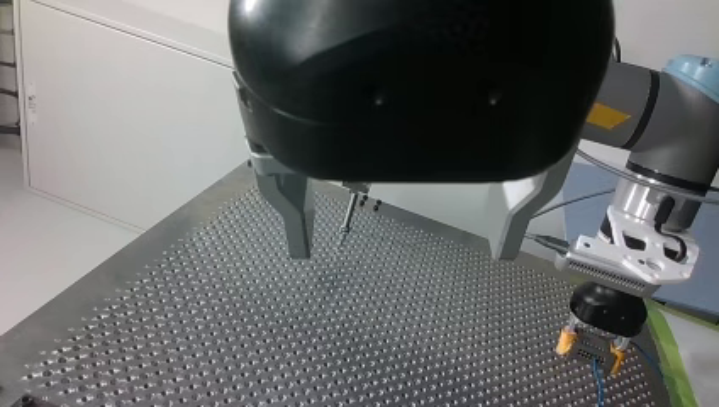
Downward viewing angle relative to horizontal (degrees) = 26°
